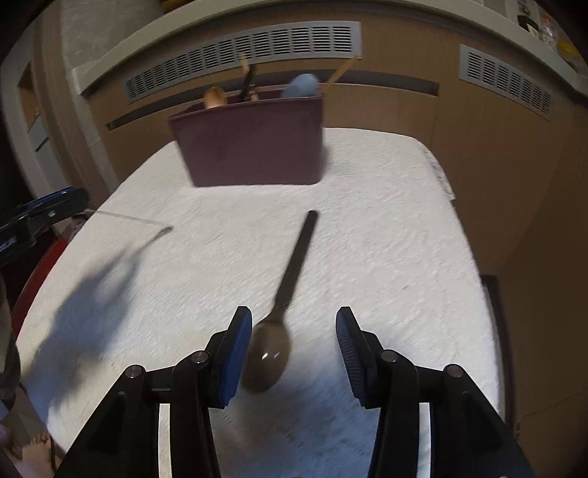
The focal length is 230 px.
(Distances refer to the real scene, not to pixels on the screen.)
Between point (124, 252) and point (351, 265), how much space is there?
0.795ft

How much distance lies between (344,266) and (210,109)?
211 millimetres

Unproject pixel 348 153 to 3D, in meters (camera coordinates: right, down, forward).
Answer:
(0.082, -0.130, 0.328)

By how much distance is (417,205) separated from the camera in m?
0.227

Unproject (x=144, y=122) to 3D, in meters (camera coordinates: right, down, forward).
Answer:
(-0.407, -0.326, 0.480)

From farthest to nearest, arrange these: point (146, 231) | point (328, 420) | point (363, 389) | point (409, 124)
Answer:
point (409, 124) → point (146, 231) → point (328, 420) → point (363, 389)

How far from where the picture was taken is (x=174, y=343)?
14.0 centimetres

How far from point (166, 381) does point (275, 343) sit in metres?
0.081

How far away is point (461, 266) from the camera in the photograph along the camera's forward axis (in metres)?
0.164

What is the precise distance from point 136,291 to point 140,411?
16.5 centimetres

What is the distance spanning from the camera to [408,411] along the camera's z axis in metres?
0.044

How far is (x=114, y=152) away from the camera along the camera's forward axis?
0.563 m

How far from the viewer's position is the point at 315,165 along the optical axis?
255 millimetres

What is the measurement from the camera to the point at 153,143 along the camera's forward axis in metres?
0.527

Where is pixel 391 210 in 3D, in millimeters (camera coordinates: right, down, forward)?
(100, -30, 224)

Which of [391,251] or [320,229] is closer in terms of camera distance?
[391,251]

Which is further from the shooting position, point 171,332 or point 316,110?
point 316,110

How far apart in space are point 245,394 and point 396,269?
14.3 centimetres

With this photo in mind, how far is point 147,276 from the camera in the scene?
0.615ft

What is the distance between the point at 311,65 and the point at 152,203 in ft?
1.200

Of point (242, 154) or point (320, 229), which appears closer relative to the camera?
point (320, 229)

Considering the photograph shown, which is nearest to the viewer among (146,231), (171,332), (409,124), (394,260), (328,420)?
(328,420)

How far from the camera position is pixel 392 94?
35.0 cm
